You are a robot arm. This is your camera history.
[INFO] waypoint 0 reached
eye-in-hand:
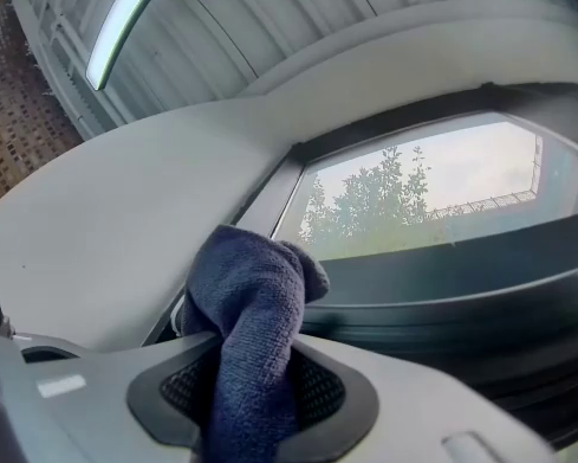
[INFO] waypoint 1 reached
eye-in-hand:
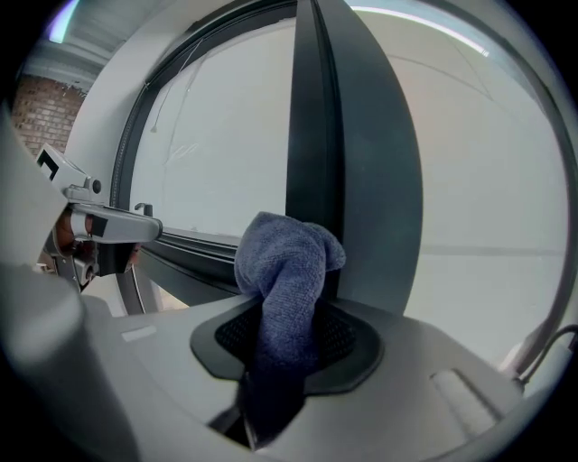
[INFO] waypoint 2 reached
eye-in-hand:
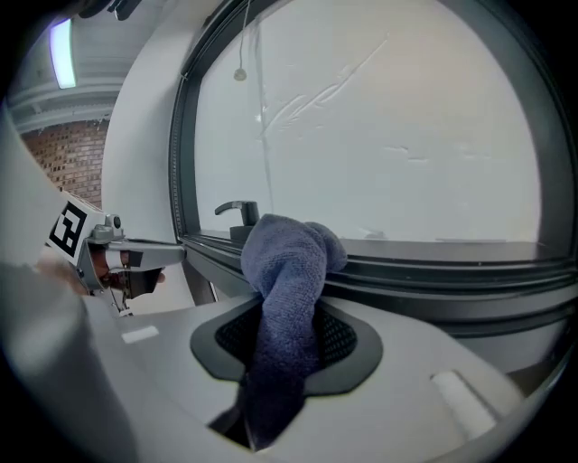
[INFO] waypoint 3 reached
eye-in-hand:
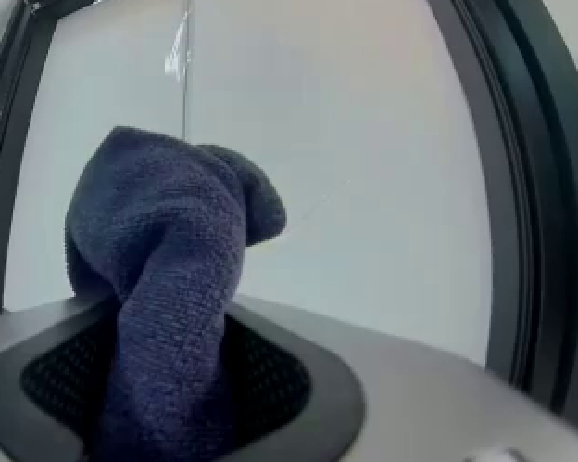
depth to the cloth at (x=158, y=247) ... 8 cm
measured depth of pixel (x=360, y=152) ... 35 cm
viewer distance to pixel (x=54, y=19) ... 39 cm
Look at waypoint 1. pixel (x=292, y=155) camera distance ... 11 cm
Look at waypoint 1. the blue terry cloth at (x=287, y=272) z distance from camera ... 8 cm
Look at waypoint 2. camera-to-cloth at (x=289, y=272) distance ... 8 cm
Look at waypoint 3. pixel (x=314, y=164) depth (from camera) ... 36 cm
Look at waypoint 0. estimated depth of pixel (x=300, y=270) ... 10 cm
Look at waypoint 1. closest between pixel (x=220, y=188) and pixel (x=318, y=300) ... Pixel (x=318, y=300)
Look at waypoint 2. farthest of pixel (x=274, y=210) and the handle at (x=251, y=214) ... Pixel (x=274, y=210)
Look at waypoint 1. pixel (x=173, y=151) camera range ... 29 cm
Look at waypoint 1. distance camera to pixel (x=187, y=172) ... 26 cm
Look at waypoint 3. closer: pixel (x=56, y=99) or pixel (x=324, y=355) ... Pixel (x=324, y=355)
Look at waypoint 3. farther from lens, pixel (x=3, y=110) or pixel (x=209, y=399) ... Pixel (x=3, y=110)
